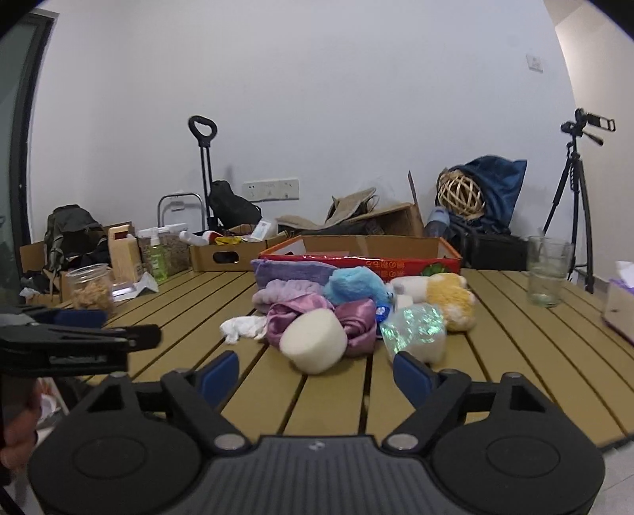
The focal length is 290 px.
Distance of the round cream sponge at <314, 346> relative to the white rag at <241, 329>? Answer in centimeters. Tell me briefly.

Around 12.8cm.

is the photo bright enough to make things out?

yes, the lighting is even and most things are easy to see.

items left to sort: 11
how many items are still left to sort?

11 items

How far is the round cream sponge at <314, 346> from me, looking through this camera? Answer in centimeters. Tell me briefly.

Somewhere near 26.1cm.

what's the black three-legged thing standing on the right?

it's a tripod.

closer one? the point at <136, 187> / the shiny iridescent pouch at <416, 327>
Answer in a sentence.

That's the shiny iridescent pouch at <416, 327>.

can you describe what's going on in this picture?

a black gripper is facing a slatted tan table with a pile of soft, colourful items in the middle. behind them are cardboard boxes, bags and jars against a plain white wall. a tripod stands off to the right, and part of a hand shows at the left edge.

